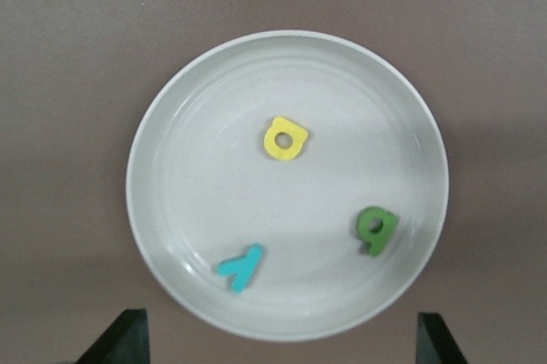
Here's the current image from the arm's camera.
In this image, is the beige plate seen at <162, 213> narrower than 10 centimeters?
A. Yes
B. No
B
